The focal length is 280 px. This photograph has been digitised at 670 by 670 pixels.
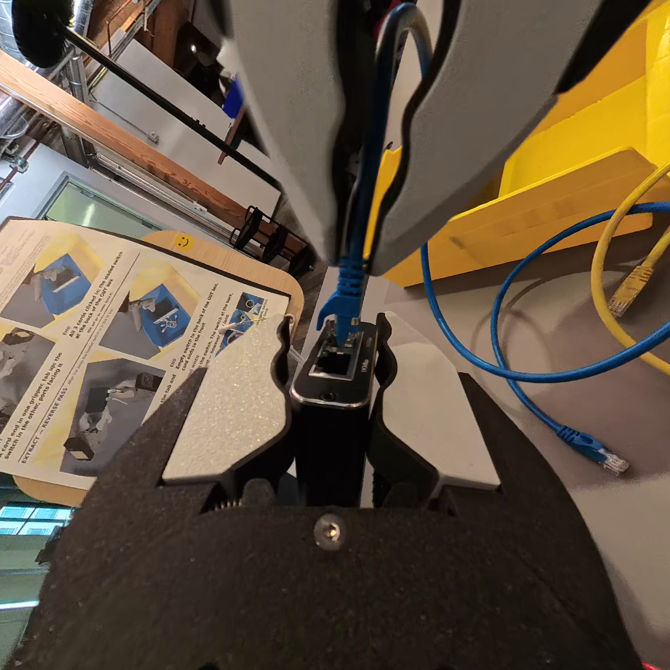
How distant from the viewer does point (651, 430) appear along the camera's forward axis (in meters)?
0.187

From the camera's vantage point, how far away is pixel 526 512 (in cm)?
5.6

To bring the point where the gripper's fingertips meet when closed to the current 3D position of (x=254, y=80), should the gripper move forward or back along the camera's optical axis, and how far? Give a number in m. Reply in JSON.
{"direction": "back", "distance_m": 0.086}

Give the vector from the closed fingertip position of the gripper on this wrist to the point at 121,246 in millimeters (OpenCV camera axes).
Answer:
(-276, -106, 221)

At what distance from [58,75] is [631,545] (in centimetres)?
424.5

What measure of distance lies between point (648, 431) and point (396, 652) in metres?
0.252

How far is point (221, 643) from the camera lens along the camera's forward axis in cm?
3.8

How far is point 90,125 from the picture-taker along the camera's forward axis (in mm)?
2222

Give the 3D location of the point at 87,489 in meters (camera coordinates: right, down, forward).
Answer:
(-0.260, 0.162, 0.295)

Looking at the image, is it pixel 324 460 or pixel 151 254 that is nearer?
pixel 324 460

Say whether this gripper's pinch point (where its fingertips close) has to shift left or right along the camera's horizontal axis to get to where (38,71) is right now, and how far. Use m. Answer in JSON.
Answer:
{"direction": "left", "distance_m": 2.399}

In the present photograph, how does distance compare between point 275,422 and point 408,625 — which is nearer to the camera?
point 408,625

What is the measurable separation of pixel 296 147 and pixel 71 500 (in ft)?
1.339

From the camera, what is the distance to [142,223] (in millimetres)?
3631

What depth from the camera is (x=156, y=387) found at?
336 millimetres

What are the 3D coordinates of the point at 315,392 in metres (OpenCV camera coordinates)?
(-0.005, 0.016, 0.077)

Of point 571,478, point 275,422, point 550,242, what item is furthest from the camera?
point 550,242

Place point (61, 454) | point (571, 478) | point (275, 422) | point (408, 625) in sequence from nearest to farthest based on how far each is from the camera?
point (408, 625) → point (275, 422) → point (571, 478) → point (61, 454)

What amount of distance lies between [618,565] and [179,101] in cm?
647.8

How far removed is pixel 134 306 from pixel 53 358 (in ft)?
0.321

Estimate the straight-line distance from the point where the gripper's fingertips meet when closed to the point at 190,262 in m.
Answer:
0.322

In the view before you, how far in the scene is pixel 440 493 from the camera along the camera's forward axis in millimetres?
62

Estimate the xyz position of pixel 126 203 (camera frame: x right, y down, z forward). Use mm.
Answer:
(-2533, -1596, 3415)

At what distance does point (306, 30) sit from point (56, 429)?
415 mm

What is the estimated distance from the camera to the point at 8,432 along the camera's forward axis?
292 millimetres

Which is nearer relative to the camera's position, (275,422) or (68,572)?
(68,572)

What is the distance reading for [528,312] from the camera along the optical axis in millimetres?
279
